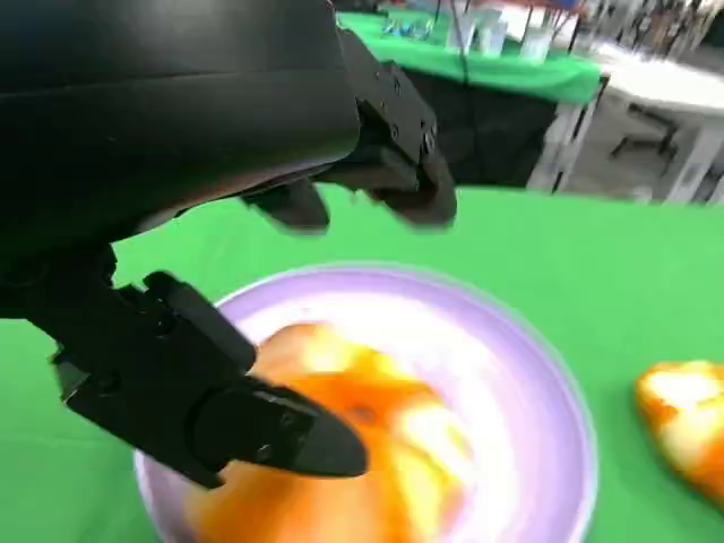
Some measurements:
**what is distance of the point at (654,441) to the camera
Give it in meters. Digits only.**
0.222

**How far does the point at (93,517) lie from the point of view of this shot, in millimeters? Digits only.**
166

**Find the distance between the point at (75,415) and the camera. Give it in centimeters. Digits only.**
20.1

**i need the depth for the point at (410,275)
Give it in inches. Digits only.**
11.2

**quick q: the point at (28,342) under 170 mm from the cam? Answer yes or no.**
No

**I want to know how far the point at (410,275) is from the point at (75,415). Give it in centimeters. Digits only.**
19.2

